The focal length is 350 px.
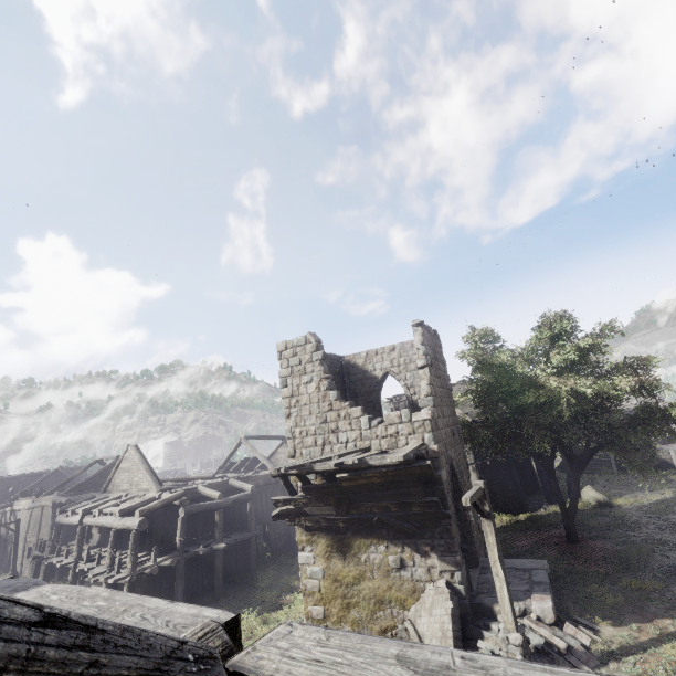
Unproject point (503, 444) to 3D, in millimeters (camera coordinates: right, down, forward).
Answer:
(8392, 5506, 17784)

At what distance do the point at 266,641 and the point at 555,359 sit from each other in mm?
18849

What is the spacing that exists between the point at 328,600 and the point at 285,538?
602 inches

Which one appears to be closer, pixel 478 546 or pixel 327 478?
pixel 327 478

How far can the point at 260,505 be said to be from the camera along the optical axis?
25720 millimetres

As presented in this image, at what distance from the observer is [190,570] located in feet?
68.4

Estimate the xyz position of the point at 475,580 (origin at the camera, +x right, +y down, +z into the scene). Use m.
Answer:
(4.80, 8.51, 12.25)

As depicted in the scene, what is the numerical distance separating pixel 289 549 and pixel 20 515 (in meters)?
26.6

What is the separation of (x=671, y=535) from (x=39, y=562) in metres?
37.0

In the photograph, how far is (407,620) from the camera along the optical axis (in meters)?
11.2

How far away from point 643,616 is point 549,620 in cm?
287

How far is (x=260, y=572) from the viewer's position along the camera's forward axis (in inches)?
831

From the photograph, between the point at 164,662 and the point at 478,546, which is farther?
the point at 478,546

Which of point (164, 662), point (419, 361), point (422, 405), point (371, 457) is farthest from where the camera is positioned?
point (419, 361)

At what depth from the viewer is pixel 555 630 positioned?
32.4ft

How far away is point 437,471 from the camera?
463 inches

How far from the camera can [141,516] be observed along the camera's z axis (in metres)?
18.1

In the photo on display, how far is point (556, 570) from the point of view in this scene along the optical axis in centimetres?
1386

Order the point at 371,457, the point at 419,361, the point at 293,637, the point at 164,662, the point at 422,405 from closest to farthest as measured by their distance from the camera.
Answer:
the point at 164,662
the point at 293,637
the point at 371,457
the point at 422,405
the point at 419,361

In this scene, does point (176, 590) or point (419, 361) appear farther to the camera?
point (176, 590)

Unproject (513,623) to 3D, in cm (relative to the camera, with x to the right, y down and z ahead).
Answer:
(446, 730, 893)

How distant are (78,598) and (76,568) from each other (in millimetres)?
25001

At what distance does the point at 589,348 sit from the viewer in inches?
714
